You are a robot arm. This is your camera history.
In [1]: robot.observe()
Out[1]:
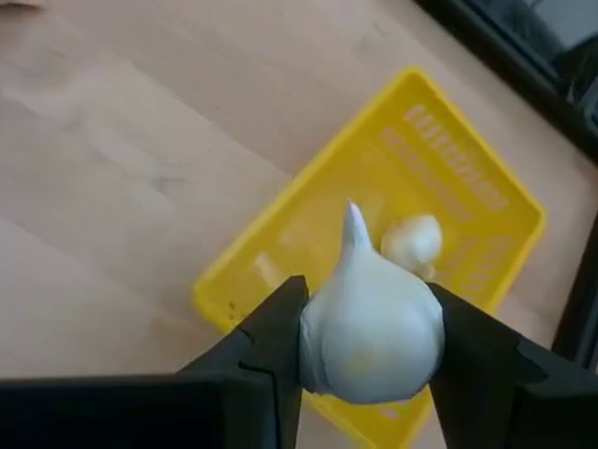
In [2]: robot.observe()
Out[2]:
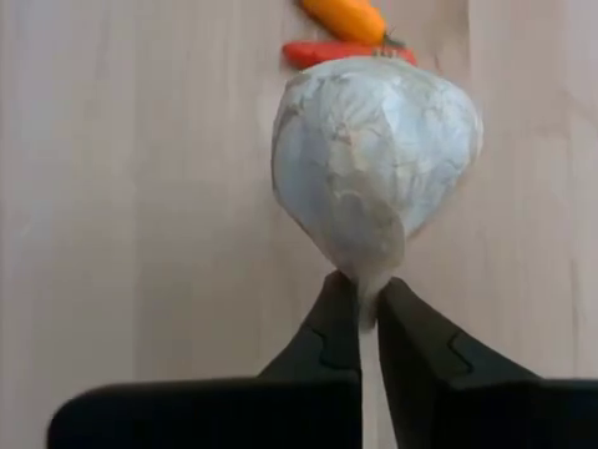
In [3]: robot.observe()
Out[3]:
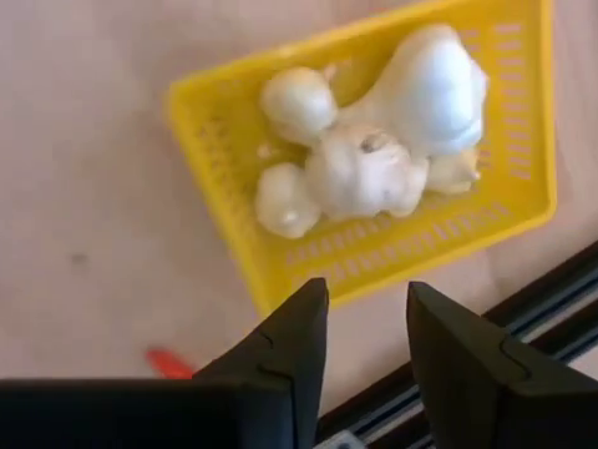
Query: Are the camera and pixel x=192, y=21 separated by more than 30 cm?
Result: nope
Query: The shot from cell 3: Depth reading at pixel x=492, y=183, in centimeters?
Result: 21.8 cm
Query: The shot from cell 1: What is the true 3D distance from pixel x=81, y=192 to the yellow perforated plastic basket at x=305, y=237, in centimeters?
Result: 11.3 cm
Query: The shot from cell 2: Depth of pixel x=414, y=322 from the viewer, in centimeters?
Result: 7.7 cm
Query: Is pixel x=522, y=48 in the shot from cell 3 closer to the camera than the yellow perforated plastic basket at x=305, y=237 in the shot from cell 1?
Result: yep
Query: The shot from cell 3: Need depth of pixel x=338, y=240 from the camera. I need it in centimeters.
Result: 21.2 cm
